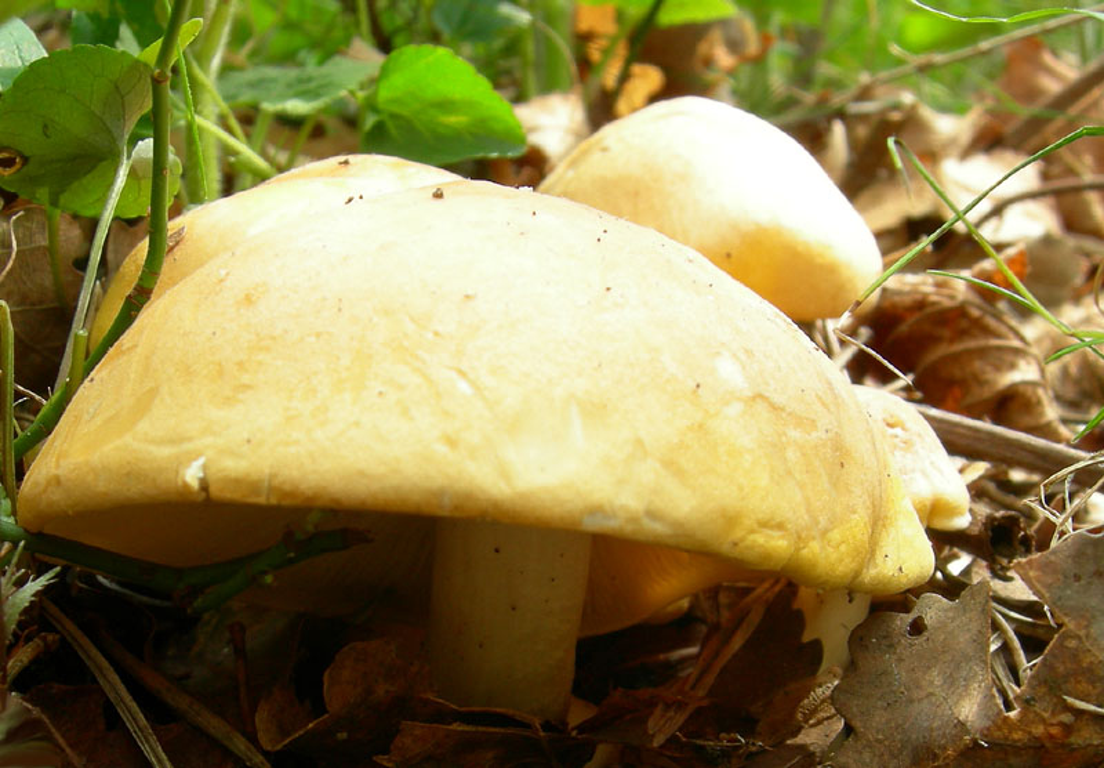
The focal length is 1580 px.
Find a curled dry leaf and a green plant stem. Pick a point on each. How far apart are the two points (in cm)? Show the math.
Curled dry leaf: at (965, 354), depth ≈ 27.9 cm
Green plant stem: at (93, 267), depth ≈ 19.1 cm
Gap in the image plane ≈ 12.8 cm
Depth gap = 27.9 − 19.1 = 8.8 cm
Total distance = √(gap in the image plane² + depth gap²) = √(12.8² + 8.8²) = 15.5 cm
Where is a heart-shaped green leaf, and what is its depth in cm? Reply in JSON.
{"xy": [439, 109], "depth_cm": 24.8}
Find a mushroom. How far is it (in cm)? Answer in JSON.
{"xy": [474, 423], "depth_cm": 15.1}
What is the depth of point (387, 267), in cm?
16.3
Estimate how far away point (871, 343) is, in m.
0.291
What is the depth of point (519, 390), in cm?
15.4
